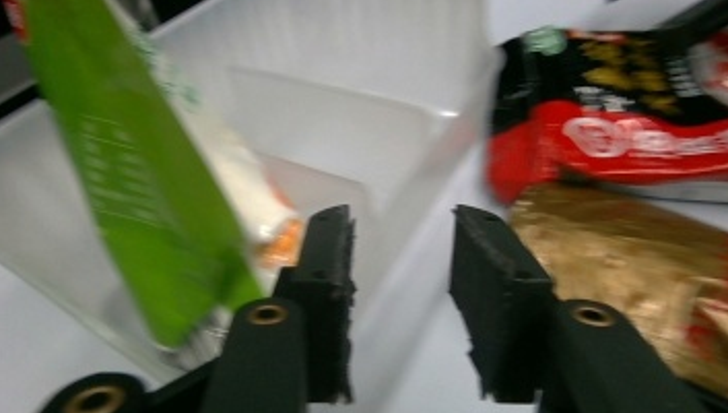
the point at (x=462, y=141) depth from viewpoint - 24.4 cm
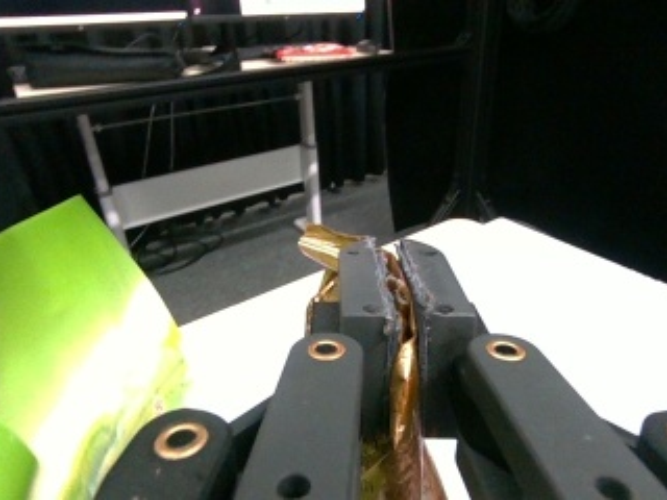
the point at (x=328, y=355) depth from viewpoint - 7.3 cm
